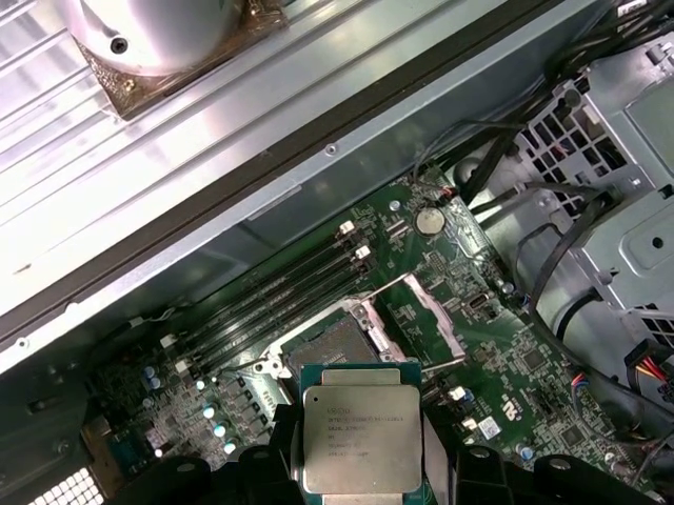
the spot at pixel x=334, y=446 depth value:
0.147 m
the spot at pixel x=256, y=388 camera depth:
0.297 m
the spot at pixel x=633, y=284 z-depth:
0.218 m
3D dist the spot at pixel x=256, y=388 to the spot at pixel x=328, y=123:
0.207 m
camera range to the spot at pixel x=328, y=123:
0.160 m
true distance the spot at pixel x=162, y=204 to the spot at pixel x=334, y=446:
0.249 m
